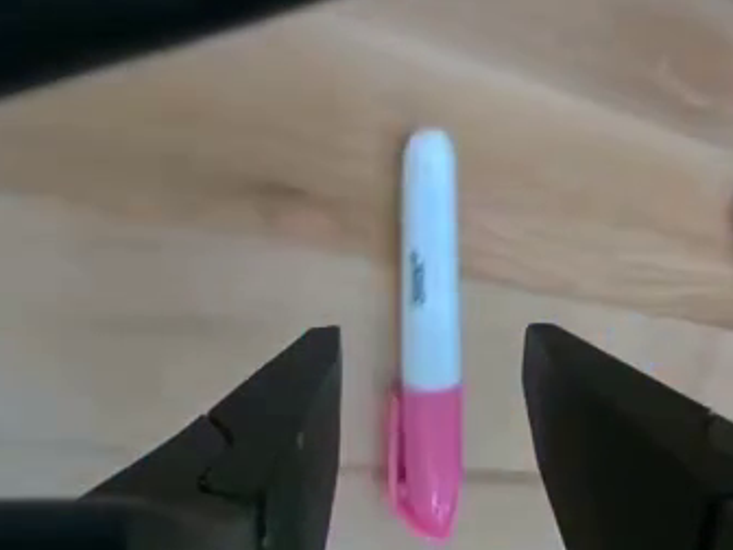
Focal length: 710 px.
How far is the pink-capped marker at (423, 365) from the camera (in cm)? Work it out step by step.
Real size ≈ 8.9 cm
Opposite edges: (423, 129), (423, 535)
Size in the image = 535 - 129 = 406 px
Distance from the camera = focal length · real size / size in the image = 710 · 8.9 / 406 = 15.6 cm
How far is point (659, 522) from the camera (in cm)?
6.8
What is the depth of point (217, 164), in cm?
12.7
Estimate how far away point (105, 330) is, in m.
0.127
